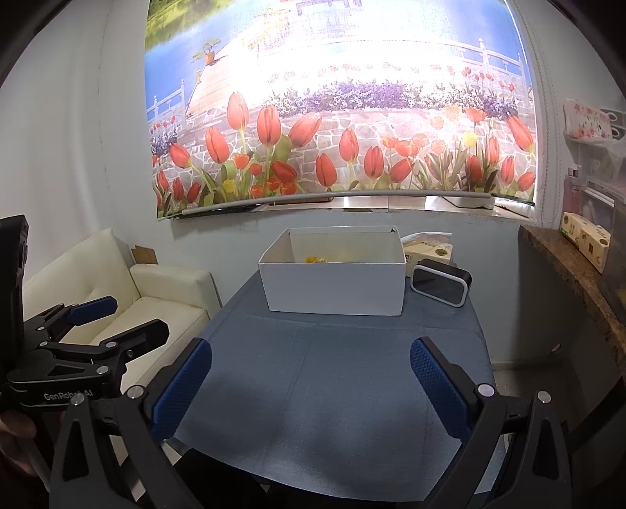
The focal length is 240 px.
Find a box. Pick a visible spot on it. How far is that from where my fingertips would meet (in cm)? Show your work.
Where the fingertips would meet: at (310, 337), depth ~ 12.9 cm
Box: at (362, 274), depth ~ 43.1 cm
Forward = object depth - fingertip depth = 43.1 - 12.9 = 30.2 cm
Right of the fingertips ~ 9.6 cm
Down from the fingertips ~ -3.0 cm
Straight-line distance = sqrt(forward**2 + right**2 + down**2) = sqrt(30.2**2 + 9.6**2 + (-3.0)**2) = 31.8 cm
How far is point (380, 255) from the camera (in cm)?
62.0
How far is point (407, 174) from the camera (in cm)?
62.9
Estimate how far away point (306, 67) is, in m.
0.512
